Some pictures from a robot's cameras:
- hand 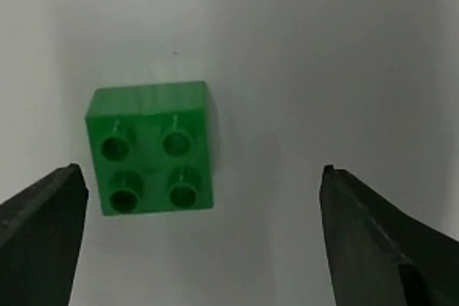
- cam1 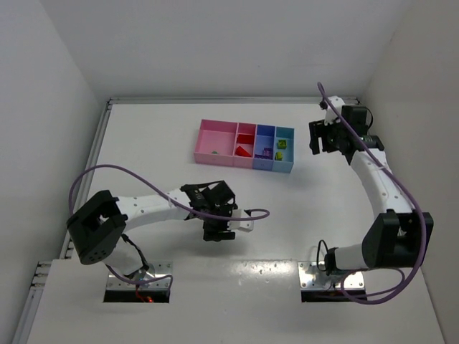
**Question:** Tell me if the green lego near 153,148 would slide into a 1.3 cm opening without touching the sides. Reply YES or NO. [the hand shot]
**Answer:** NO

